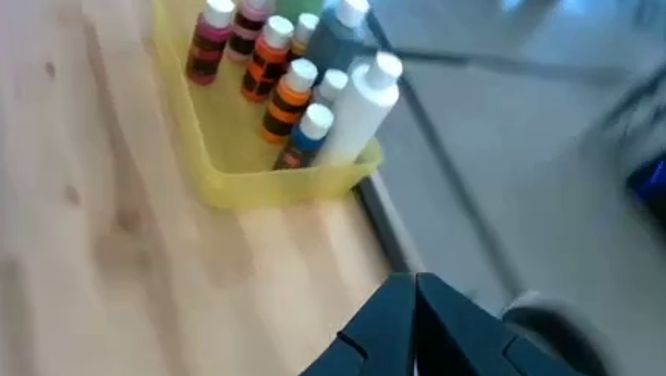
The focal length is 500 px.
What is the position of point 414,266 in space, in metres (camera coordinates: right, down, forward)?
(0.088, 0.084, 0.527)

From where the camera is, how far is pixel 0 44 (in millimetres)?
504

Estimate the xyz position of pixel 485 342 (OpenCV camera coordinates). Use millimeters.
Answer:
(22, 22, 70)

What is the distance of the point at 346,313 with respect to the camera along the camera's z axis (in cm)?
48.2

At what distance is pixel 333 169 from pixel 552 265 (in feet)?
5.660

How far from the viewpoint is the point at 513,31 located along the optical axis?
9.750ft

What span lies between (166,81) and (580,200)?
7.172 ft

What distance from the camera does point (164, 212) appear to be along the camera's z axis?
0.469m

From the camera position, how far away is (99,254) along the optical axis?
16.75 inches

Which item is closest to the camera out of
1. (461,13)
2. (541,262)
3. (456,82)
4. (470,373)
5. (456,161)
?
(470,373)

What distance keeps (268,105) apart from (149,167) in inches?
6.44

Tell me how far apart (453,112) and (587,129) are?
969 millimetres

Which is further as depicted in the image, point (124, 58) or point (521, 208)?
point (521, 208)

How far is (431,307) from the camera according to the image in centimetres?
8.5

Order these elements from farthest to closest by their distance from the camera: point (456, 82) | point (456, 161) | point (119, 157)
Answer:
point (456, 82) → point (456, 161) → point (119, 157)

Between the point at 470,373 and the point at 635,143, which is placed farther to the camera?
the point at 635,143

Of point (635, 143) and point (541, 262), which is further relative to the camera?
point (635, 143)

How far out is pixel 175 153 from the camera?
20.08 inches

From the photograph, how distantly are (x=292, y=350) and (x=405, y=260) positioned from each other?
156mm

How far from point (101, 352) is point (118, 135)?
0.682ft

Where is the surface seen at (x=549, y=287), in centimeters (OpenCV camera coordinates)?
(83.5, 38.0, 186.2)

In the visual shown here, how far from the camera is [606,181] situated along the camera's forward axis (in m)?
2.462

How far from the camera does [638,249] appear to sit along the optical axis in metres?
2.246
